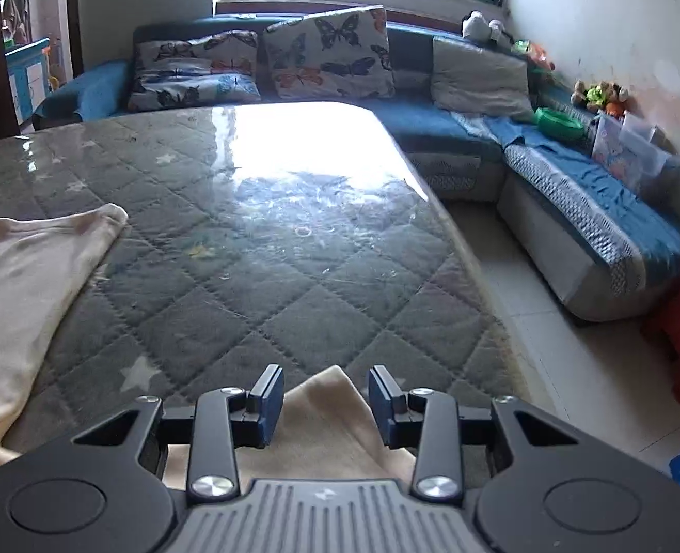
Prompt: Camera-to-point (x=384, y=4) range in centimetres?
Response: 210 cm.

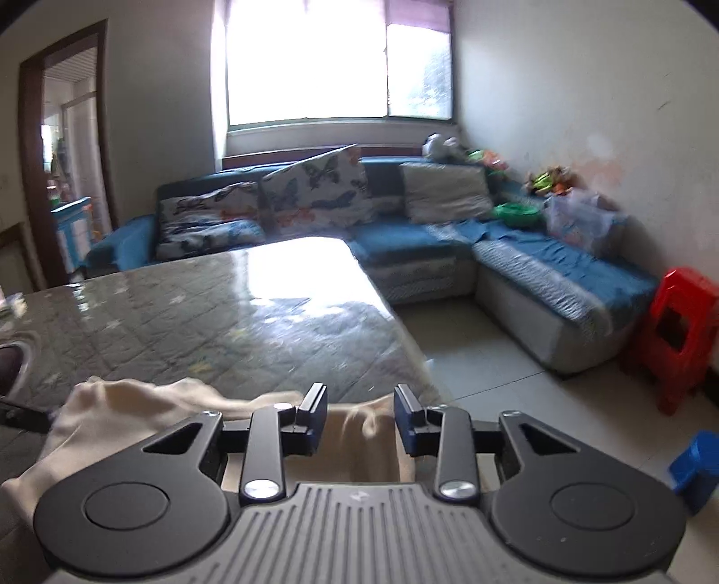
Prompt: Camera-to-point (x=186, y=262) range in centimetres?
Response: 53 cm.

